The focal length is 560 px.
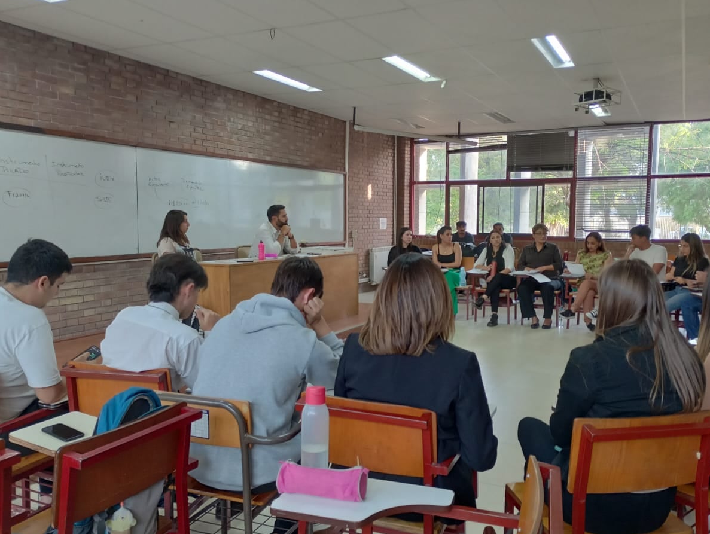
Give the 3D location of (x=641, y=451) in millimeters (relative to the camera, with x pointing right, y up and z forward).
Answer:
(794, -512, 1524)

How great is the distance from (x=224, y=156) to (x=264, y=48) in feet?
6.22

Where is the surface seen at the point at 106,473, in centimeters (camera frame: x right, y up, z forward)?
(-59, -49, 132)

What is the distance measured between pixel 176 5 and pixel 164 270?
9.81 ft

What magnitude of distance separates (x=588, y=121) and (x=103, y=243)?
744 centimetres

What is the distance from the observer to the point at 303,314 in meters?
2.21

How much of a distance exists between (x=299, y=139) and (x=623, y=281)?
715cm

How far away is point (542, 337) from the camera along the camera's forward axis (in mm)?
6418

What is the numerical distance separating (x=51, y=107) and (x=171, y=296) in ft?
12.6

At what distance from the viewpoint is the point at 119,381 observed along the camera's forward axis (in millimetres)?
1931

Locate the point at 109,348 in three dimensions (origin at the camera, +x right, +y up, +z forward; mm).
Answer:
(-953, -318, 2167)

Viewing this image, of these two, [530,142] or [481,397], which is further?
[530,142]

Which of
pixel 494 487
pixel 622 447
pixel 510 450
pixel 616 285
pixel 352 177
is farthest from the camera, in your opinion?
pixel 352 177

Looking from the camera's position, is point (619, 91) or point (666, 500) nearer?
point (666, 500)

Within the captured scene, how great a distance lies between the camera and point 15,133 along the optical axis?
16.2ft

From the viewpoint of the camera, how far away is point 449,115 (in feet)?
28.5

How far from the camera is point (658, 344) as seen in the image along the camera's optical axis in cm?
169

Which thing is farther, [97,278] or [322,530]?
[97,278]

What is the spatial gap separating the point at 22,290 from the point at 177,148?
4.56 metres

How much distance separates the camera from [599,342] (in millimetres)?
1772

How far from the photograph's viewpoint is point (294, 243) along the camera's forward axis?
22.0ft

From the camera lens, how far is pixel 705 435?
1.53 metres

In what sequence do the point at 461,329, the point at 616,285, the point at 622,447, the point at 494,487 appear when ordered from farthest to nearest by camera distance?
the point at 461,329 → the point at 494,487 → the point at 616,285 → the point at 622,447
